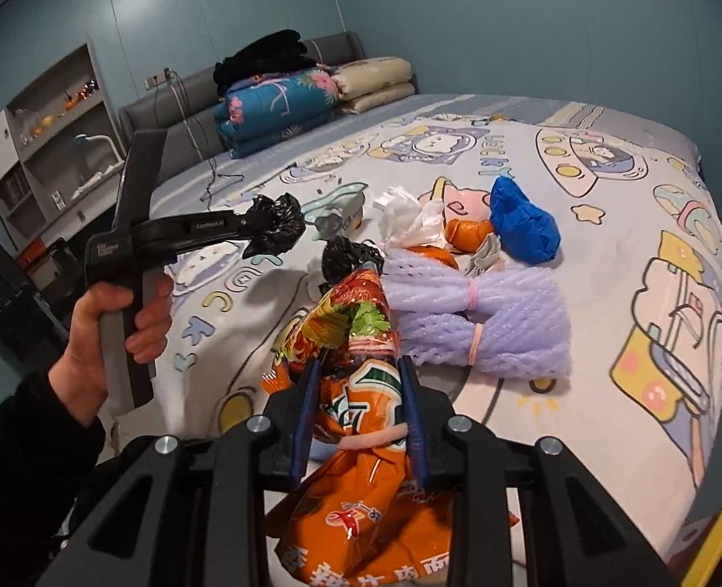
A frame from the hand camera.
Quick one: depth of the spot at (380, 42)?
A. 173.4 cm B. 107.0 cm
A
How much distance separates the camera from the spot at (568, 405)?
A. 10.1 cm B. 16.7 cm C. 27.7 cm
B
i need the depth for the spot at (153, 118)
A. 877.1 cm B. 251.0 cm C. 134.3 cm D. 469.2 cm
C
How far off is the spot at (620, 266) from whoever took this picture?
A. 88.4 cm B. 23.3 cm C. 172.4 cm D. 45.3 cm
B
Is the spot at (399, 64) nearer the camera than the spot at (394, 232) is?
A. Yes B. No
B
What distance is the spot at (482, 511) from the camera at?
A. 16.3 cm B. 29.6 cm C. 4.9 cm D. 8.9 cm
C
